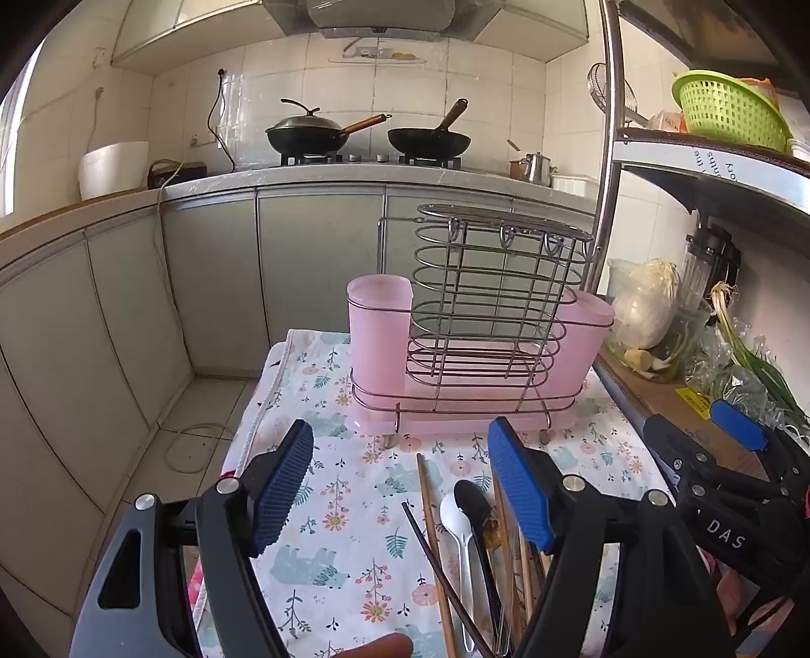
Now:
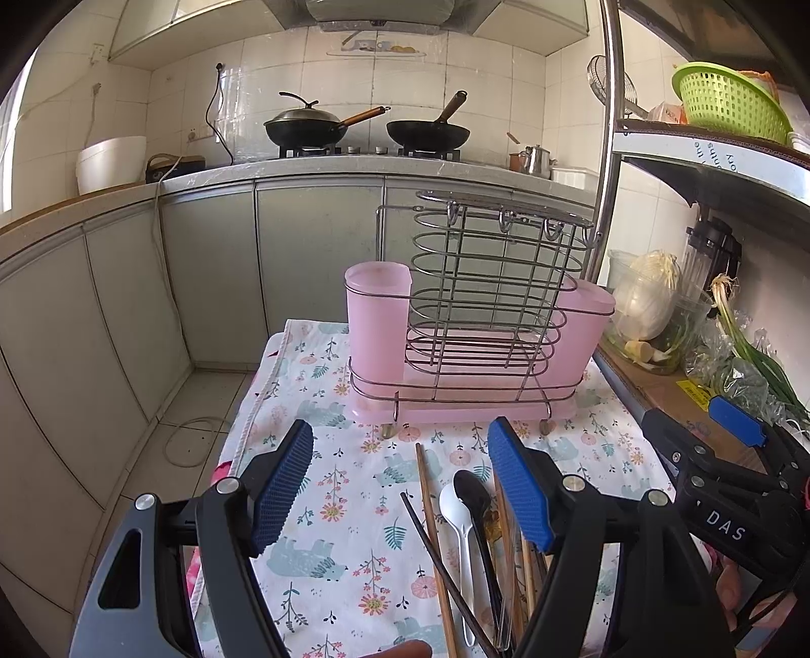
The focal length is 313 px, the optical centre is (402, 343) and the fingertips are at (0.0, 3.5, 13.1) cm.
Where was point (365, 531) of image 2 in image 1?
[367, 540]
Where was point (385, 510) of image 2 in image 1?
[386, 520]
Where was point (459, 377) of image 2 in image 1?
[459, 389]
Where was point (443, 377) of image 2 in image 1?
[443, 388]
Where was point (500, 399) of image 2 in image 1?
[500, 410]
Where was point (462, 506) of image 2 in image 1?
[463, 516]
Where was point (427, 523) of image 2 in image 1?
[427, 532]
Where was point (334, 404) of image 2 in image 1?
[336, 414]
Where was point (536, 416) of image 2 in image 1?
[536, 426]
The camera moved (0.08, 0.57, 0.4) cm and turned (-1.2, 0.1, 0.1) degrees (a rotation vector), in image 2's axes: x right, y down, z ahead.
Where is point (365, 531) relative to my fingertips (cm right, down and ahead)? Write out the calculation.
Same point in image 1: (367, 540)
Lens distortion: too large to triangulate
Depth by eye ≈ 23.0 cm
Right of the camera ≈ -3.1 cm
Down from the camera ≈ 16.0 cm
From the fingertips = (right, down, depth) − fingertips = (-3.1, 16.0, 23.0) − (0.0, 3.5, 13.1) = (-3.1, 12.5, 9.9) cm
Between the fingers? no
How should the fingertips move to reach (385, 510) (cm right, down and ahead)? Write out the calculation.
Same point in image 1: (386, 520)
Lens distortion: too large to triangulate
Depth by eye ≈ 25.0 cm
Right of the camera ≈ -1.5 cm
Down from the camera ≈ 14.9 cm
From the fingertips = (right, down, depth) − fingertips = (-1.5, 14.9, 25.0) − (0.0, 3.5, 13.1) = (-1.5, 11.4, 11.9) cm
Between the fingers? no
